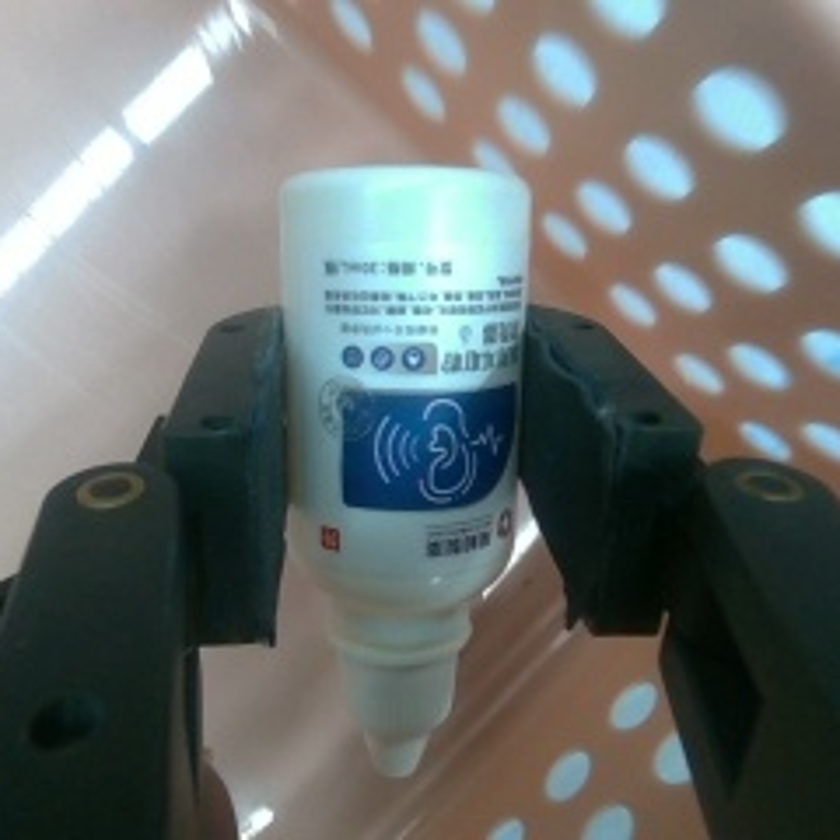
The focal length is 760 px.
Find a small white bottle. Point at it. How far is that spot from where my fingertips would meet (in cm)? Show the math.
Where the fingertips would meet: at (394, 387), depth: about 10.8 cm
Small white bottle: at (404, 236), depth: about 8.3 cm
Forward = object depth - fingertip depth = 8.3 - 10.8 = -2.5 cm
Right of the fingertips: about 0.0 cm
Down from the fingertips: about -1.5 cm
Straight-line distance = sqrt(forward^2 + right^2 + down^2) = sqrt((-2.5)^2 + 0.0^2 + (-1.5)^2) = 2.9 cm
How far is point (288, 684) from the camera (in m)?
0.138
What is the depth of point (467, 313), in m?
0.085
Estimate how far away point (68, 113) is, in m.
0.131
